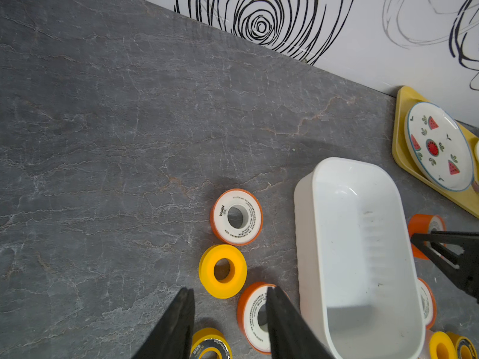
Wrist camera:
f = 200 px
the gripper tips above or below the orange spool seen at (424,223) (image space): below
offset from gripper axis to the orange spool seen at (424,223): 30.6 cm to the right; 10.9 cm down
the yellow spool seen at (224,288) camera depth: 24.1 cm
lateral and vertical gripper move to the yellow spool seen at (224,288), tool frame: 0.6 cm to the left; 12.8 cm down
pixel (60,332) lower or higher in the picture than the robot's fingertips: lower
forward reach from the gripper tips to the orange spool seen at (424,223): 19.1 cm
